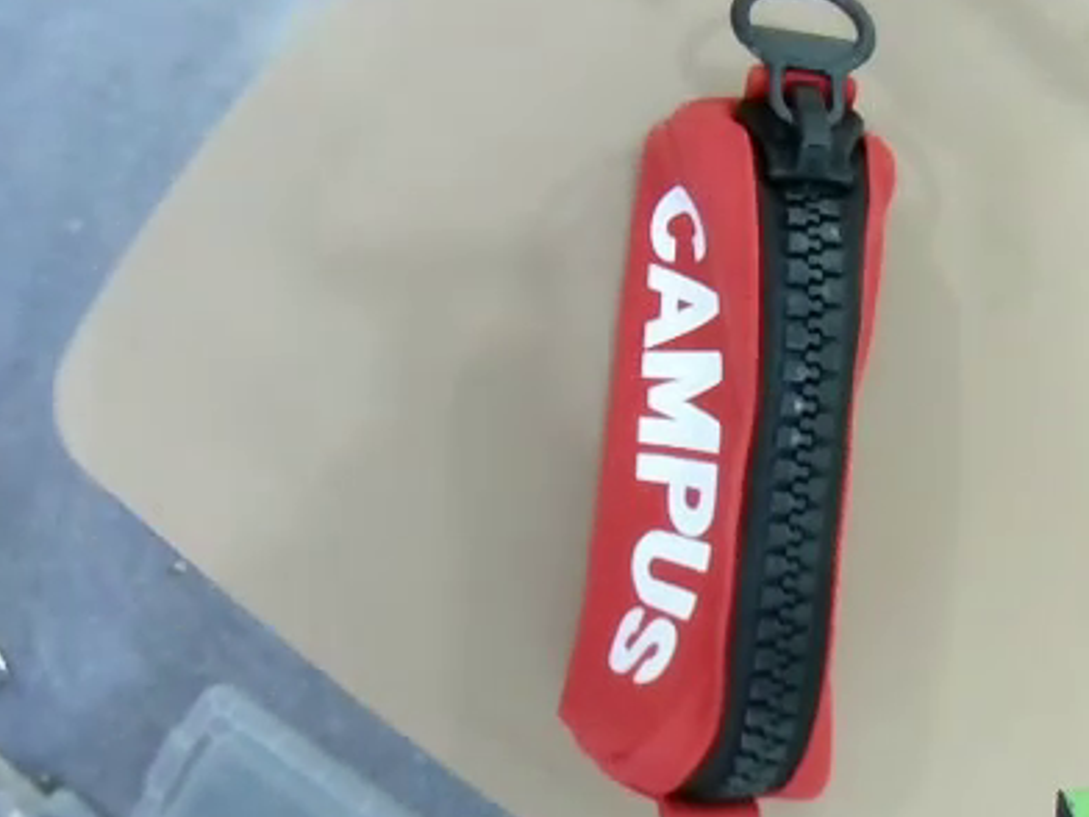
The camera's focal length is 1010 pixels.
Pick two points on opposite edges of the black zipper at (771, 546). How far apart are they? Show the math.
True size ≈ 17.4 cm
Edges: (750, 795), (807, 124)
Size in pixels = √((807 − 750)² + (795 − 124)²) = 673 px
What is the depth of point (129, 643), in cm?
126.0
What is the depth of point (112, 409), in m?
0.322
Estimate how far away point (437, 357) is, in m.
0.328
